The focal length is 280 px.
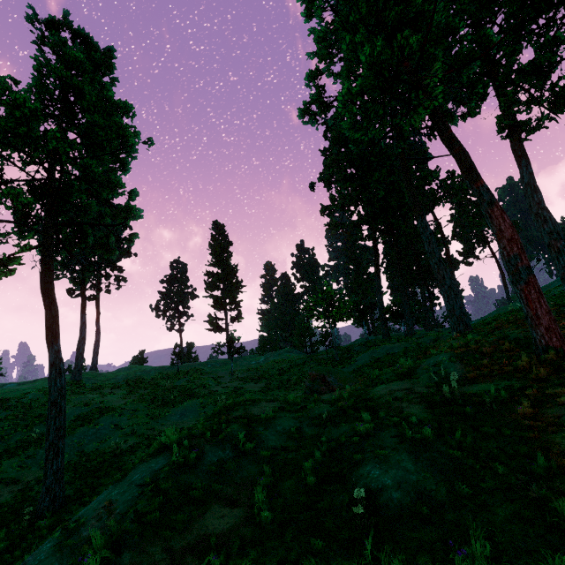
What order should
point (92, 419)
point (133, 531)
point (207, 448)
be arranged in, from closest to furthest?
point (133, 531)
point (207, 448)
point (92, 419)

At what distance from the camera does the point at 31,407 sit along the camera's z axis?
74.9 ft

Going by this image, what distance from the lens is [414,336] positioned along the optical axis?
89.2 feet

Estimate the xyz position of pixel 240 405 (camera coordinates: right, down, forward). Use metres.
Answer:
(-1.73, 5.07, 11.63)

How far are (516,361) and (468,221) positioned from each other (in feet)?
144

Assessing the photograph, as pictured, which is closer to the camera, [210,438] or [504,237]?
[210,438]

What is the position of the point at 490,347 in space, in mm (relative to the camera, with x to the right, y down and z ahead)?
(7635, 2383, 10375)

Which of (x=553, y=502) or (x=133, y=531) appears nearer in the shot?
(x=553, y=502)

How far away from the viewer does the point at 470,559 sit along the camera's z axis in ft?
11.5

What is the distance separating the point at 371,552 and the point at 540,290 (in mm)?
8698

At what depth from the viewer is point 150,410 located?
67.3 feet

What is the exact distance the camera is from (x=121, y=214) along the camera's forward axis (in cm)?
1439

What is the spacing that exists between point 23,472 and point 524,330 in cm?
2506

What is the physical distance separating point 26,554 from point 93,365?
40.6 m

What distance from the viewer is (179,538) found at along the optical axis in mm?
5121

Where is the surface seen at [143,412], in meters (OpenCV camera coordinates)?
(-9.93, 9.30, 20.17)

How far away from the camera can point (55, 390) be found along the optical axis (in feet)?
35.3

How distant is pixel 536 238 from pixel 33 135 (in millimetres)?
101273

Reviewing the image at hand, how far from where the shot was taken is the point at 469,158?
392 inches

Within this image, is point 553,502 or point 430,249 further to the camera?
point 430,249

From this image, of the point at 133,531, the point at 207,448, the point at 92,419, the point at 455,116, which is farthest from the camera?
the point at 92,419

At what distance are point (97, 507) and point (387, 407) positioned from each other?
25.8 ft

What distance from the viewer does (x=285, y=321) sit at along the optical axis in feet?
200
